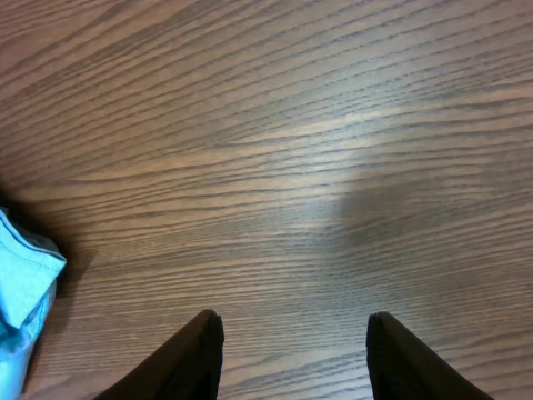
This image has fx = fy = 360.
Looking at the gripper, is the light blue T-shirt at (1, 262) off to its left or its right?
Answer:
Left, that's it.
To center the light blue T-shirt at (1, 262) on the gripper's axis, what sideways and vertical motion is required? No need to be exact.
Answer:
The gripper should go 9 inches left and 4 inches down.
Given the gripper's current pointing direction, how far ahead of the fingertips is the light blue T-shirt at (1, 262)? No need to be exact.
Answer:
6 inches forward.
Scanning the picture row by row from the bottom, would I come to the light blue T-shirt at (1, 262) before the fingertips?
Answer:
No.
